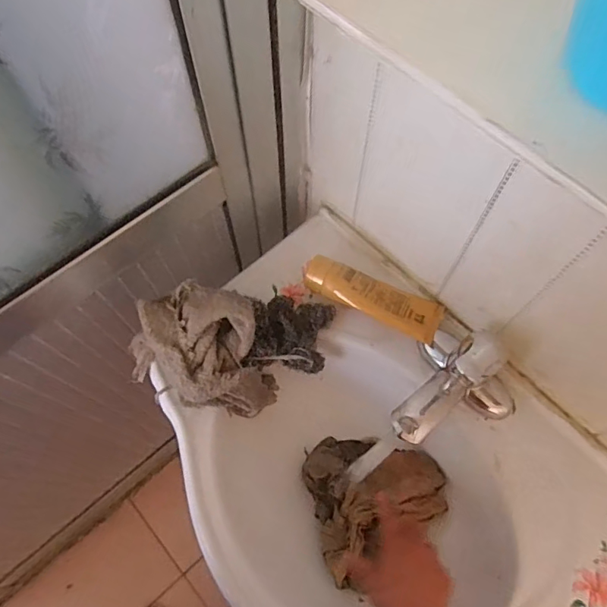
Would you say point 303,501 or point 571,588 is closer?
point 571,588

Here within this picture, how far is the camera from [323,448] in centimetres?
68.2

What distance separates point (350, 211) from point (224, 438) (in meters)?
0.341

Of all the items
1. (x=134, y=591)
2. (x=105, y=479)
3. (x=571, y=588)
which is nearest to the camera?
(x=571, y=588)

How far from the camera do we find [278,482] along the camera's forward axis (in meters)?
0.629

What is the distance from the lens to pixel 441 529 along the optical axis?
2.086 feet

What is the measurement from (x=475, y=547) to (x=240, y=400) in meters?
0.332

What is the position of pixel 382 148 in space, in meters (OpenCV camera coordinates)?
(0.086, -0.168, 0.527)

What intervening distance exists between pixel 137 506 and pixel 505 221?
1.170 meters

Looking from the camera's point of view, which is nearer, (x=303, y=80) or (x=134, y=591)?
(x=303, y=80)

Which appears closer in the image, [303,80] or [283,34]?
[283,34]

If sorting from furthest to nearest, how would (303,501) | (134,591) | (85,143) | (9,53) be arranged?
(134,591) → (303,501) → (85,143) → (9,53)

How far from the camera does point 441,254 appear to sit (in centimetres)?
56.7

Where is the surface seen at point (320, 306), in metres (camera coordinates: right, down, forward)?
(0.022, 0.004, 0.619)

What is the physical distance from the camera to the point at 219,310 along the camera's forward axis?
22.26 inches

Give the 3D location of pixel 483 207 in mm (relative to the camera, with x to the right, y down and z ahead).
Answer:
(170, -91, 460)

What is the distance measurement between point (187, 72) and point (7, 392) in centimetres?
45.3

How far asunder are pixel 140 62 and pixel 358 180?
0.947 feet

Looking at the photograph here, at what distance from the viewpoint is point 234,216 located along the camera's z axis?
67.4cm

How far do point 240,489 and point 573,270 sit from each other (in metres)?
0.428

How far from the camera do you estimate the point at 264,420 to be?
66.9 centimetres

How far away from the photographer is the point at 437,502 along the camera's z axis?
643 millimetres

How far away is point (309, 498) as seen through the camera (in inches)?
25.44
